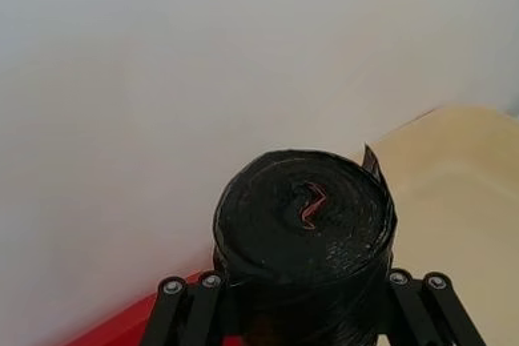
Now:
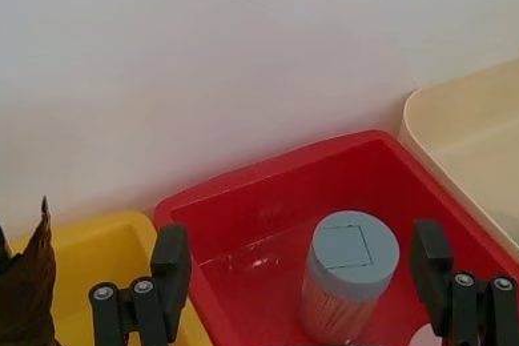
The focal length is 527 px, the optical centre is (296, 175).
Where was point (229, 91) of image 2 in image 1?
[22, 284]
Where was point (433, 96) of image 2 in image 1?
hidden
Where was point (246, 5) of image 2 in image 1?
[11, 209]
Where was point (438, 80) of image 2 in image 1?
hidden
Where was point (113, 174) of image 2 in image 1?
out of view
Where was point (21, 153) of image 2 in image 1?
out of view
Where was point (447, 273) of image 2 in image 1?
on the gripper
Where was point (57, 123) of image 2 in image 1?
out of view
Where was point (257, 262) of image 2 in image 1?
out of view
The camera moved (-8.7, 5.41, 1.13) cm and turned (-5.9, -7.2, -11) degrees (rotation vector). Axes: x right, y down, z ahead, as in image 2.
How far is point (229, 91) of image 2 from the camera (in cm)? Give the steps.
In image 1: (22, 284)
Lens distortion: small
Without the rotation = (22, 284) rotated by (5.9, 7.2, 11) degrees = (94, 180)
Disparity in x = 94 − 229 = -135 px
Pixels from centre = 94 − 296 = -202 px
Depth = (focal length × move right − pixels from centre × move ahead) ÷ disparity = (527 × (-8.7) − (-202) × 1.13) ÷ (-135) = (-4584.9 − (-228.26)) ÷ (-135) = -4356.64 ÷ (-135) = 32.3 cm
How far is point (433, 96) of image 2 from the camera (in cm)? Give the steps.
In image 1: hidden, so can't triangulate
Estimated depth ≈ 42.6 cm
